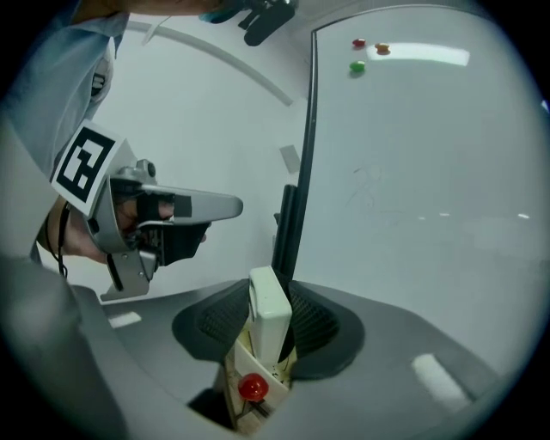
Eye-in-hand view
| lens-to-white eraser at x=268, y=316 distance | 0.084 m |
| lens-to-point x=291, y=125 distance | 0.953 m |
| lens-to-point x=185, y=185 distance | 0.591 m |
